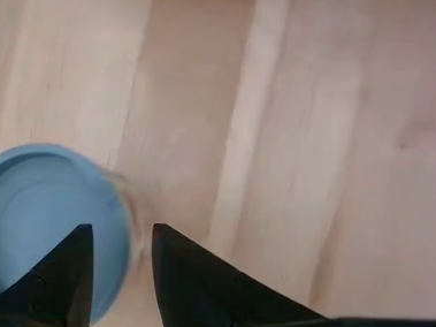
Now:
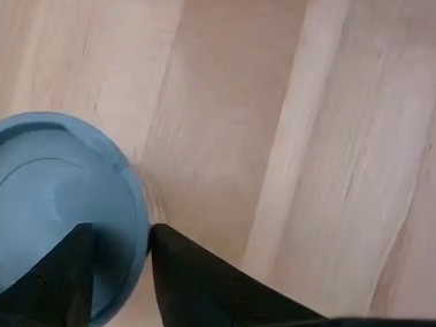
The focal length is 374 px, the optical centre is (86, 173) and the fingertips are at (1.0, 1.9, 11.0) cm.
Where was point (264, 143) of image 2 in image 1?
[218, 147]
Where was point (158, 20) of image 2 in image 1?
[123, 43]
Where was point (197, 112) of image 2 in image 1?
[160, 122]
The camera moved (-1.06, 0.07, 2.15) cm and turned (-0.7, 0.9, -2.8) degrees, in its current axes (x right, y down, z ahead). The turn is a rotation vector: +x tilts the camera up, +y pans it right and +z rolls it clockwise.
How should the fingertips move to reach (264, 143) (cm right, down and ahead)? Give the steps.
In image 1: (218, 147)
Lens distortion: small
Corrected for the turn = (218, 147) rotated by (0.7, -0.9, 2.8) degrees = (213, 149)
Shift in x = 213 - 264 = -51 px
Pixels from centre = 213 - 86 = 127 px
Depth = (focal length * move right - pixels from centre * move ahead) / shift = (374 * (-1.06) - 127 * 2.15) / (-51) = (-396.44 - 273.05) / (-51) = -669.49 / (-51) = 13.1 cm
Right of the camera = (x - centre x) * depth / focal length = (264 - 86) * 13.1 / 374 = 6.2 cm
Down from the camera = (y - centre y) * depth / focal length = (143 - 173) * 13.1 / 374 = -1.1 cm
From the fingertips = (right, down, depth) - fingertips = (6.2, -1.1, 13.1) - (1.0, 1.9, 11.0) = (5.2, -3.0, 2.1) cm
Between the fingers? no
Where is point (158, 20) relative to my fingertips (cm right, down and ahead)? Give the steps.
In image 1: (123, 43)
Lens distortion: small
Corrected for the turn = (123, 43) rotated by (0.7, -0.9, 2.8) degrees = (124, 40)
Shift in x = 124 - 158 = -34 px
Pixels from centre = 124 - 86 = 38 px
Depth = (focal length * move right - pixels from centre * move ahead) / shift = (374 * (-1.06) - 38 * 2.15) / (-34) = (-396.44 - 81.7) / (-34) = -478.14 / (-34) = 14.1 cm
Right of the camera = (x - centre x) * depth / focal length = (158 - 86) * 14.1 / 374 = 2.7 cm
Down from the camera = (y - centre y) * depth / focal length = (20 - 173) * 14.1 / 374 = -5.8 cm
From the fingertips = (right, down, depth) - fingertips = (2.7, -5.8, 14.1) - (1.0, 1.9, 11.0) = (1.7, -7.7, 3.1) cm
Between the fingers? no
